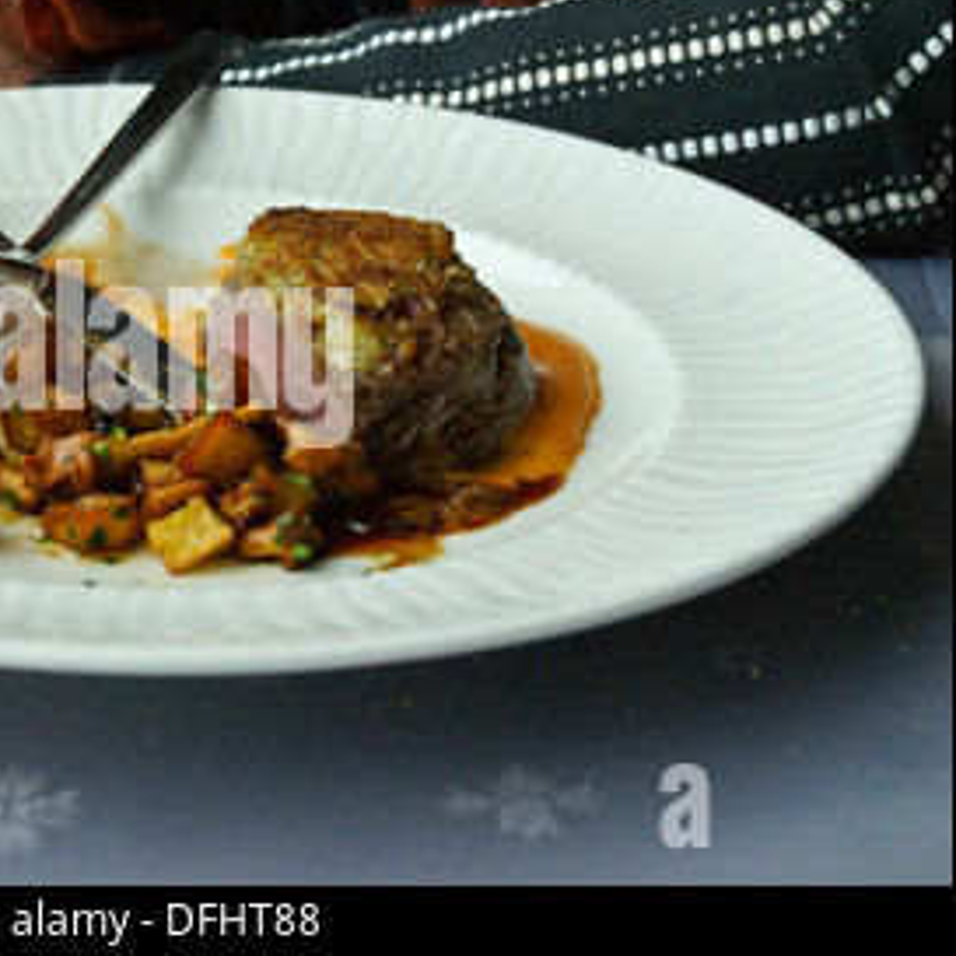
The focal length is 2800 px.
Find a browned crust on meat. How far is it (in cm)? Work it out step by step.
Pixel: (348, 253)
Endpoints: (239, 246), (460, 264)
Span in the image = √((460 − 239)² + (264 − 246)²) = 222 px
Real span ≈ 4.3 cm
Depth = focal length × real span / span in the image = 2800 × 4.3 / 222 = 54.2 cm
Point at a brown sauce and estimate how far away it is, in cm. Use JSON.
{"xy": [411, 506], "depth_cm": 52.9}
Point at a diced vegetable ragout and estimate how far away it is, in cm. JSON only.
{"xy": [127, 485], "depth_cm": 52.5}
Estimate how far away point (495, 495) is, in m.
0.531
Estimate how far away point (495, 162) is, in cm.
64.4
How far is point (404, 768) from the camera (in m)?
0.468
